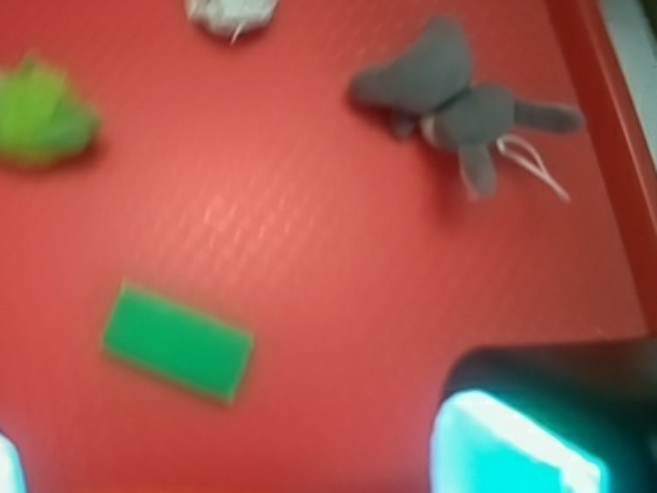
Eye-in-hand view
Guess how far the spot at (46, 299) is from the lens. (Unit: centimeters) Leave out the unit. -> 24.6
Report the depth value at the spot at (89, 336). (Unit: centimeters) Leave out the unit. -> 24.7
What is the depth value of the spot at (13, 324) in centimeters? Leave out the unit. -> 24.2
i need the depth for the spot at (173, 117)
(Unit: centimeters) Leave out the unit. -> 26.9
